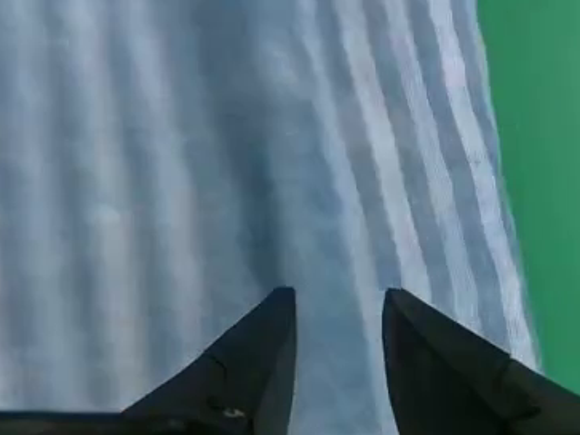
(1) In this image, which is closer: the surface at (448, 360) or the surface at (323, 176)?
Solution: the surface at (448, 360)
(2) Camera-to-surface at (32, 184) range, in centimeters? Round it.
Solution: 18 centimeters
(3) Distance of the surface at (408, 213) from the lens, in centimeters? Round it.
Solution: 18 centimeters
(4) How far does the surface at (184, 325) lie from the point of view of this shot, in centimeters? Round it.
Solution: 18 centimeters
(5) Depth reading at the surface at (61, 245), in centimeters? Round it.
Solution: 18 centimeters
